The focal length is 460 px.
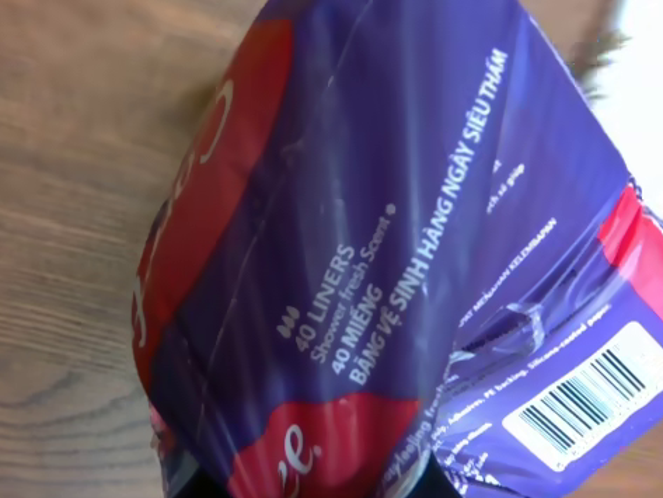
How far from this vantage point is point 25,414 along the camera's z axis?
7.59 inches

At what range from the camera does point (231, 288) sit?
72 mm

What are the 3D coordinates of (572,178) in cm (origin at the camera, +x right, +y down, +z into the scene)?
(4.3, -1.2, 8.2)

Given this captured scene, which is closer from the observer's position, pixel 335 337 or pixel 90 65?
pixel 335 337

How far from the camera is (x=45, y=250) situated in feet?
0.59

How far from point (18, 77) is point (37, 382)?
126mm

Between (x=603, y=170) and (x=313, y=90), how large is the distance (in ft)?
0.18

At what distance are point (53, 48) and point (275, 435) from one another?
0.567ft

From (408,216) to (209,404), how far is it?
42mm

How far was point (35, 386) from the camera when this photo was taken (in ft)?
0.63

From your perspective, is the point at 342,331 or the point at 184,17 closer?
the point at 342,331

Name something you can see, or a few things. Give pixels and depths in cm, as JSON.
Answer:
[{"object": "pack", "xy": [418, 264], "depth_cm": 6.8}]

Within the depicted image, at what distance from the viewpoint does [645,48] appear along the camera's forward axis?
0.631ft

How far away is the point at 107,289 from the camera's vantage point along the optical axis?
18.6cm

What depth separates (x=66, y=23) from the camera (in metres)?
0.16

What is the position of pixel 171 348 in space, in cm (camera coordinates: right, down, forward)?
(-2.7, 1.7, 7.5)

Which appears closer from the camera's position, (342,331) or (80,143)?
(342,331)

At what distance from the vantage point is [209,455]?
0.221 ft
